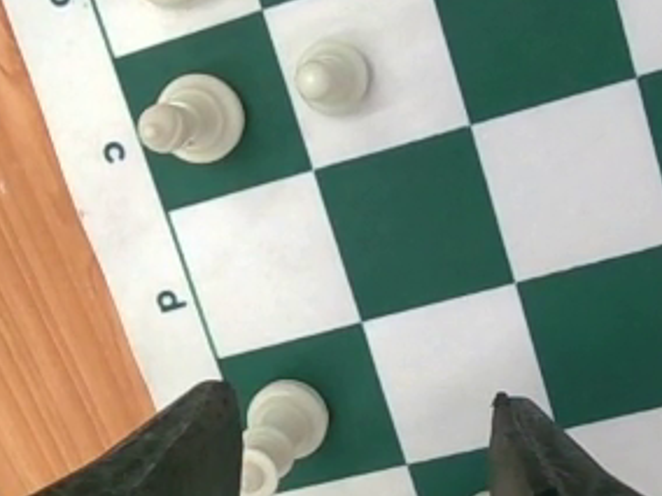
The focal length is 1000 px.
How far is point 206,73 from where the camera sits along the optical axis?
23.1 centimetres

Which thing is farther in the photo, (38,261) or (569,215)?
(38,261)

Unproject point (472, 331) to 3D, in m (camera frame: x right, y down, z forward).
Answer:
(0.033, 0.020, 0.230)

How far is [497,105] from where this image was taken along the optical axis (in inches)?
8.62

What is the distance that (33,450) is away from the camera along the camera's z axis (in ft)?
0.855

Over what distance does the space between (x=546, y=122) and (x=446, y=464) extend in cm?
8.4

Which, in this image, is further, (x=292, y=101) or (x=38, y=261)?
(x=38, y=261)

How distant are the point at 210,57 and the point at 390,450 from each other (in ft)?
0.332

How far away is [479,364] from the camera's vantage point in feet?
0.758

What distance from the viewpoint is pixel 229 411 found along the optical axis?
0.454 feet

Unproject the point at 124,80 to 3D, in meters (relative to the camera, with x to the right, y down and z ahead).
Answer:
(-0.047, -0.038, 0.235)

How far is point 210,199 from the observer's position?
236 millimetres

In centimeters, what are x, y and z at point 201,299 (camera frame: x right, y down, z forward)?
(-3.0, 1.2, 24.2)

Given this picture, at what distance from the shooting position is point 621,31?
0.691 ft

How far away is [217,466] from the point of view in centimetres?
13.0

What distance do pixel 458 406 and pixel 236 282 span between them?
6.0cm

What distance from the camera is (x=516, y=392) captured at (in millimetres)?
230

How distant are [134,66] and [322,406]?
90mm

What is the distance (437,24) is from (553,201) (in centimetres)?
4.6

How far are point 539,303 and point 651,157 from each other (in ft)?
0.134

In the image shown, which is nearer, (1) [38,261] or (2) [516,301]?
(2) [516,301]
